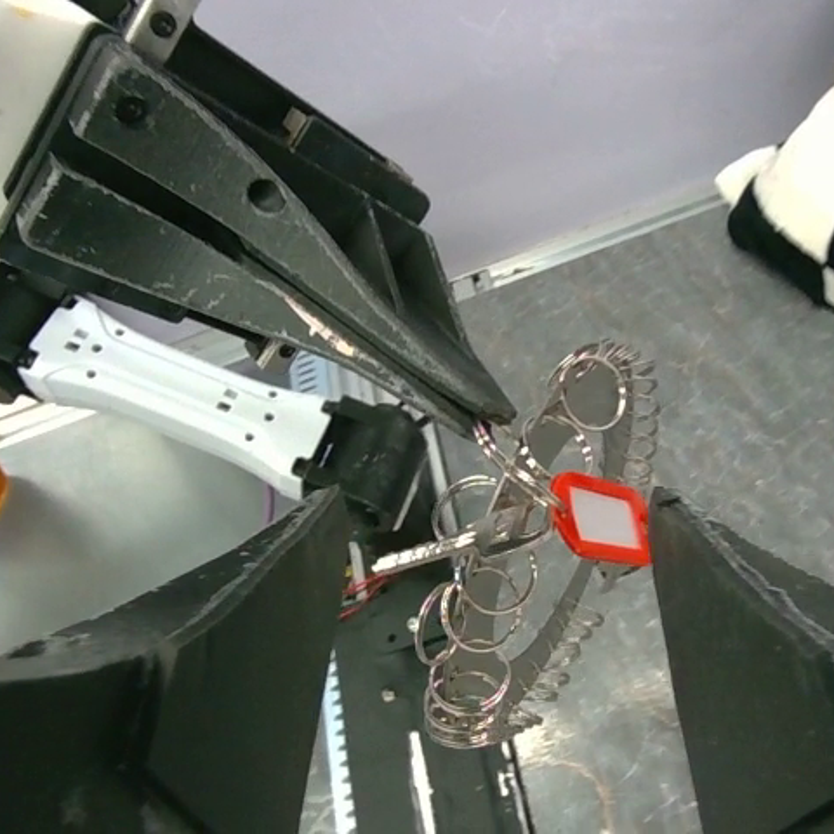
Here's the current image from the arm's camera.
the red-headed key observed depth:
193 mm
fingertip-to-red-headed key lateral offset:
27 mm right
